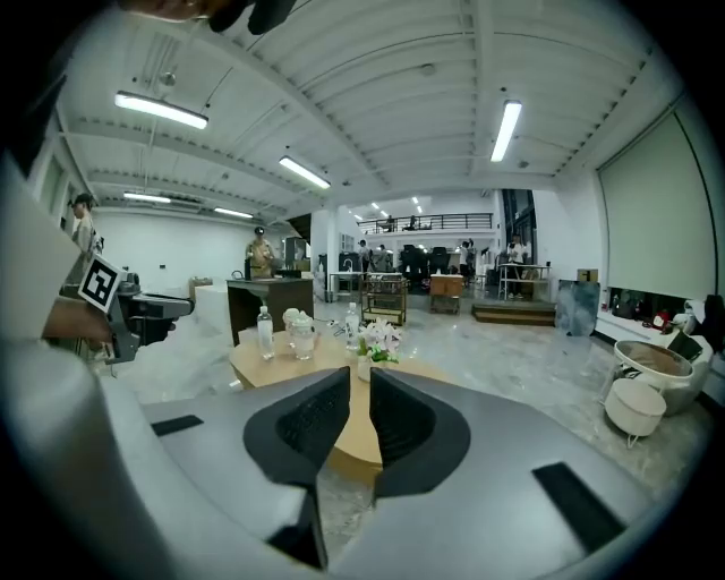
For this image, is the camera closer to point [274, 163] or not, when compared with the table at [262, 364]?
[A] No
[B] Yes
A
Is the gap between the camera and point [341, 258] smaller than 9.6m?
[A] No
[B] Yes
B
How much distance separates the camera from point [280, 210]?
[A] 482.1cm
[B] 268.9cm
A
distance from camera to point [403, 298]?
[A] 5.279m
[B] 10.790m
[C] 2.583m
C
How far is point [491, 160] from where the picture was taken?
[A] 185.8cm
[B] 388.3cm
A
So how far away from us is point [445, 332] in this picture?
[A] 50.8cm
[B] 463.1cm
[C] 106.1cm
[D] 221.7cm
D
